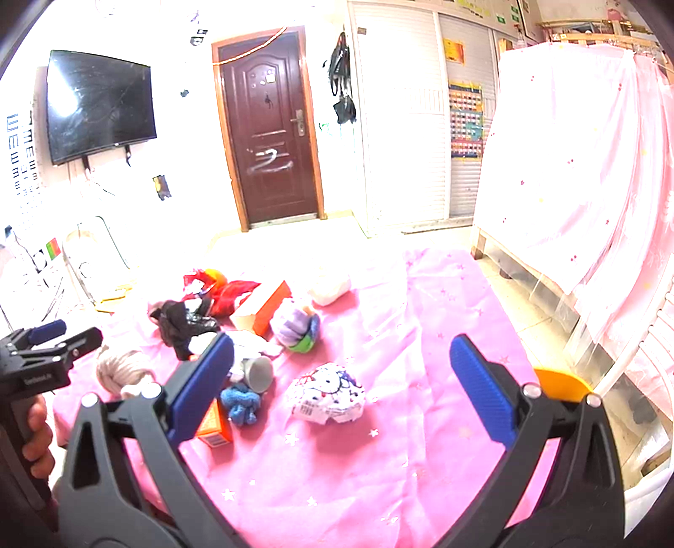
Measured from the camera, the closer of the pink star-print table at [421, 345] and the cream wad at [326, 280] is the pink star-print table.
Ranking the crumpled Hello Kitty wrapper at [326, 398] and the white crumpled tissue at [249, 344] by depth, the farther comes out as the white crumpled tissue.
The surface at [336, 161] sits 239.2 cm from the camera.
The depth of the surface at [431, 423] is 16.7 cm.
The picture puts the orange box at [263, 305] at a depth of 27.5 cm.
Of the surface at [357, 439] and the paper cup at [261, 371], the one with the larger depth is the paper cup at [261, 371].
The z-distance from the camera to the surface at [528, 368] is 19.0 cm.
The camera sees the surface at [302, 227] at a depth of 250.2 cm.
